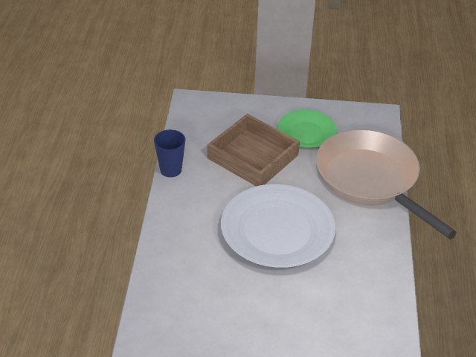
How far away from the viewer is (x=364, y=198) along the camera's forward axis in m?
1.875

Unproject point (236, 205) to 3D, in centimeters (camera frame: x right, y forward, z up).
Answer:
(-0.2, 188.4, -6.1)

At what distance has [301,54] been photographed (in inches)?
123.35

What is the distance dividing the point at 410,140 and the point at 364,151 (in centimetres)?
138.3

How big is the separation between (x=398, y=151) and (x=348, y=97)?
157.9cm

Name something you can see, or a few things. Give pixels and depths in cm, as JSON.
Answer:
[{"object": "pan", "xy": [373, 171], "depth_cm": 199.6}, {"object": "tray", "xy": [253, 150], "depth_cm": 204.2}]

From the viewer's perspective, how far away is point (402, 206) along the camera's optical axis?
1.919m

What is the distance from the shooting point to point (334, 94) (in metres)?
3.580

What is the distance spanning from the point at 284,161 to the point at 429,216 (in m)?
0.372

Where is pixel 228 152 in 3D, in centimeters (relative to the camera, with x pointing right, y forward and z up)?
(-2.2, 203.6, 6.4)

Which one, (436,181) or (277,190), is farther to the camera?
(436,181)

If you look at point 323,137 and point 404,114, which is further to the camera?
point 404,114

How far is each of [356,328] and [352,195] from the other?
334mm

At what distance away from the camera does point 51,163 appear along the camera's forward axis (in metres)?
3.225

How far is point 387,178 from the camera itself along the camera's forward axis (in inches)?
77.91

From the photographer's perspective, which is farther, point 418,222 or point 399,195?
point 418,222

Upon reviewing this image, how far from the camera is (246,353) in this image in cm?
161.9

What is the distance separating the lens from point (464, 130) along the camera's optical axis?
342.8 centimetres
